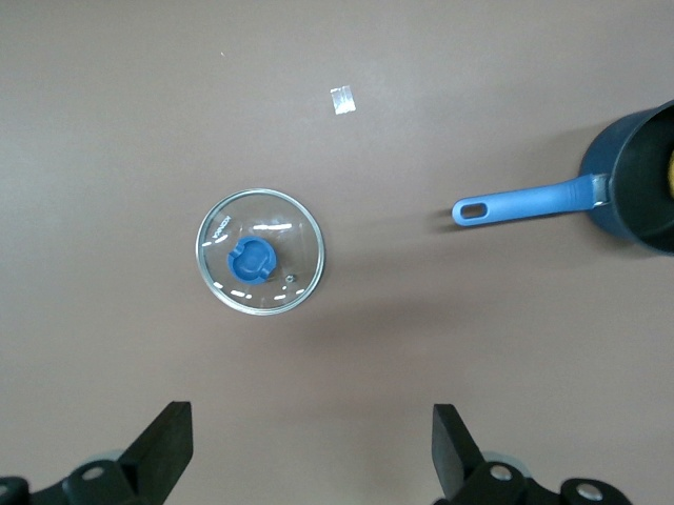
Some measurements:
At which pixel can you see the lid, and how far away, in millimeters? [284, 237], 543 mm
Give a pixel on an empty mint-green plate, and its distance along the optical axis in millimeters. empty mint-green plate not visible
